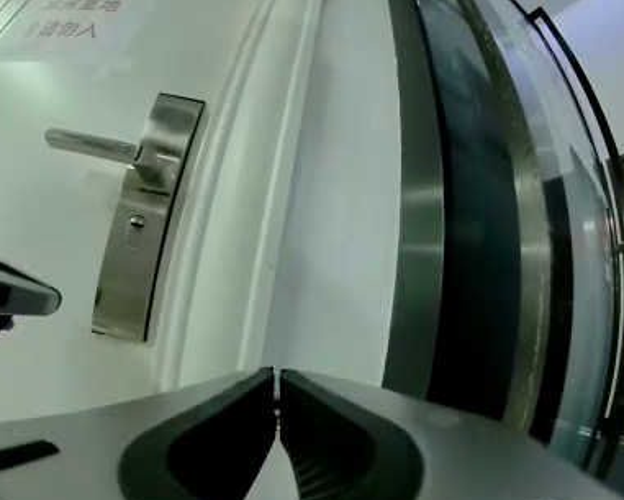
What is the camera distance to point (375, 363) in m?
0.328

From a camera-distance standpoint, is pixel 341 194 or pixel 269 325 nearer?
pixel 269 325

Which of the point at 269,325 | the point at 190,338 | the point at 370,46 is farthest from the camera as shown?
the point at 370,46

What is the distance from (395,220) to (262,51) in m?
0.326

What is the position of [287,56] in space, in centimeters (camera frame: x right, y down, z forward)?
(-2.9, -28.8, 31.4)

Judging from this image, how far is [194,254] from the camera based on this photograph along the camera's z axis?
0.252 metres

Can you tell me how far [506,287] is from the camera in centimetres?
26.2

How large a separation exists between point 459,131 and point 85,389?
24.36 inches

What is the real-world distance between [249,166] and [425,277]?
261mm

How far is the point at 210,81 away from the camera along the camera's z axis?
316mm

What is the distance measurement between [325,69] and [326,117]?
0.100 m

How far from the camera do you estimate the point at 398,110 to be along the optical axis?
0.415m

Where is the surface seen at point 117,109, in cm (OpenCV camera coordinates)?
(-26.9, -20.4, 25.9)

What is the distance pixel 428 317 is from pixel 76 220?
1.512ft

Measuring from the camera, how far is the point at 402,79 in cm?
42.4

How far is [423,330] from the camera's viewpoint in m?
0.296

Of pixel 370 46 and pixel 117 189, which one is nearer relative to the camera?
pixel 117 189

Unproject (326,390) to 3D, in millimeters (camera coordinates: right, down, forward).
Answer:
(6, 52, 85)

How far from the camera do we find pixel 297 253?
0.297 meters

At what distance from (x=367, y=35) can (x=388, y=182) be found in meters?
0.347

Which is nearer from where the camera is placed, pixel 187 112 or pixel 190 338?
pixel 190 338

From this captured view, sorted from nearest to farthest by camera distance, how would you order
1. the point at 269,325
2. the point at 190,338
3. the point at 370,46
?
the point at 190,338
the point at 269,325
the point at 370,46

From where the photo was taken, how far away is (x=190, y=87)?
11.93 inches
